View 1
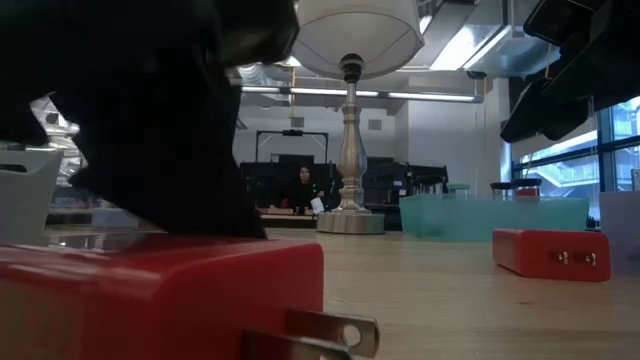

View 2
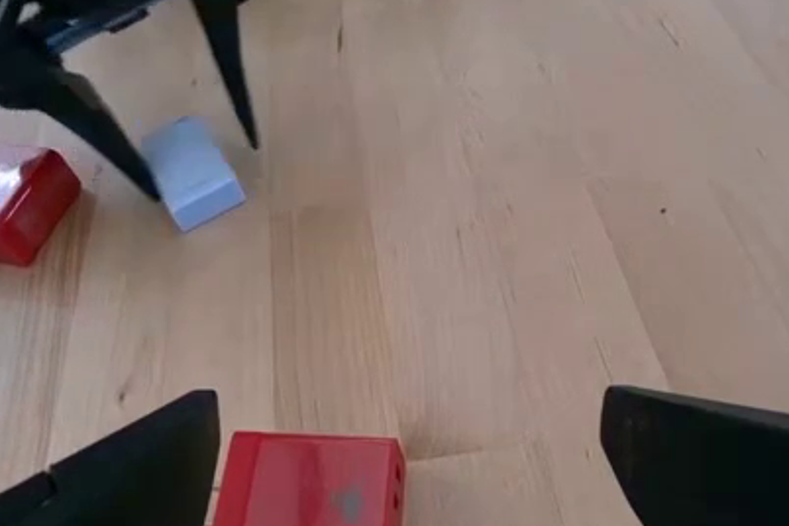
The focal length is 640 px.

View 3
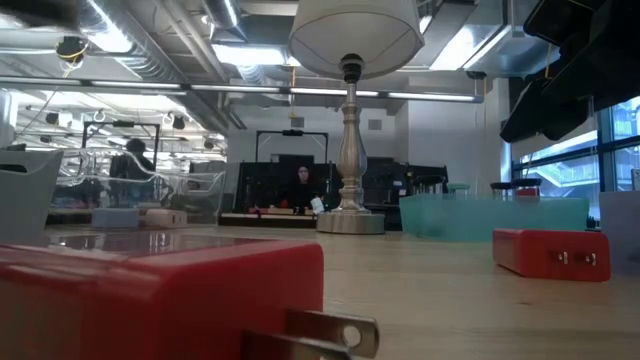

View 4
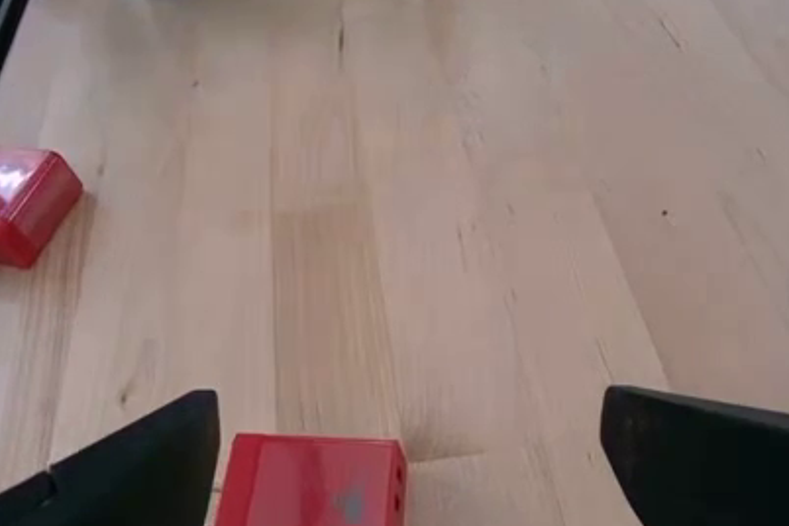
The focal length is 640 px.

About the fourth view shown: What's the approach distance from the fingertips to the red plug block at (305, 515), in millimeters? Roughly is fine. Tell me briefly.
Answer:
The red plug block at (305, 515) is 62 millimeters ahead.
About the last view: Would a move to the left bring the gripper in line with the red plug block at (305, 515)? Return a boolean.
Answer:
true
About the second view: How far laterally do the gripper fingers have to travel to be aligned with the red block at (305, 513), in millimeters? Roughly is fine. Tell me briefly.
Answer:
27 millimeters left to line up with the red block at (305, 513).
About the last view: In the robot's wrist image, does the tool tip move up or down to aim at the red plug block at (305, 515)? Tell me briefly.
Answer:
It has to go down to point at the red plug block at (305, 515).
